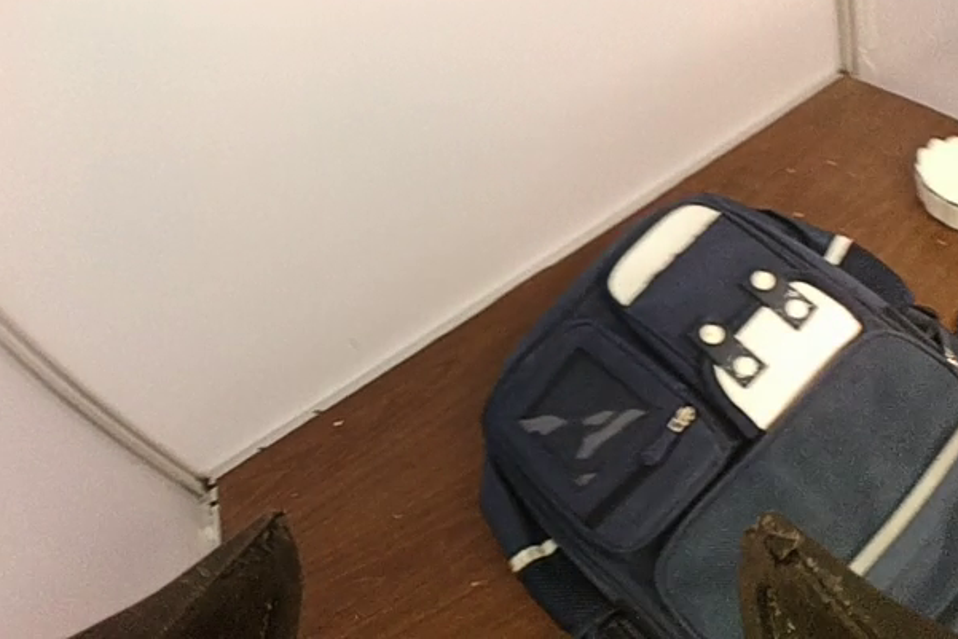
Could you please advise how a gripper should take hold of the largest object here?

Pinch a fabric edge or strap firmly.

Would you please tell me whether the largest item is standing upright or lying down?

It is lying down with its front facing up.

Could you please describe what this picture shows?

A dark blue backpack with white details lies on a brown wood-look surface enclosed by white walls, with a white scalloped-edged object partly visible at the right and two dark gripper fingers at the bottom.

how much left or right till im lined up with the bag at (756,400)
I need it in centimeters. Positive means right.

15.8

